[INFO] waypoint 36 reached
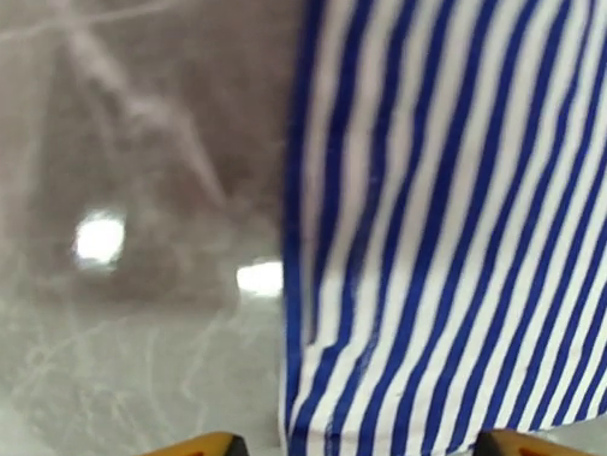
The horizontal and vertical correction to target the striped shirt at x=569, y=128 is five centimetres right and five centimetres up.
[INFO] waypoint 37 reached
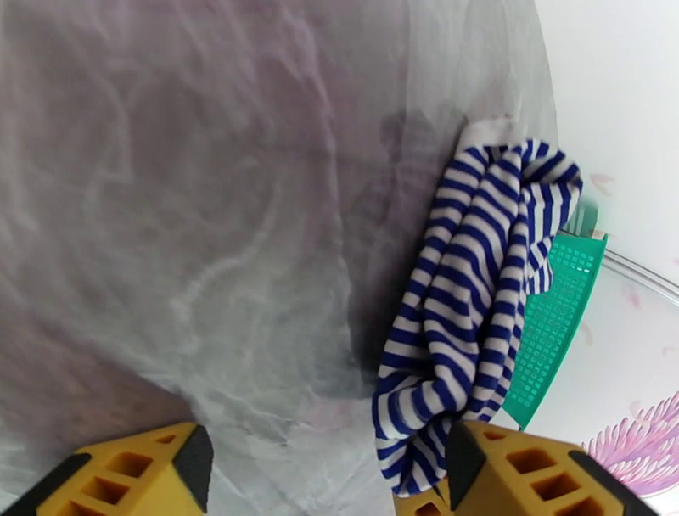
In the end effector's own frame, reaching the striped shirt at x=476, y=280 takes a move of five centimetres right, two centimetres up and five centimetres forward.
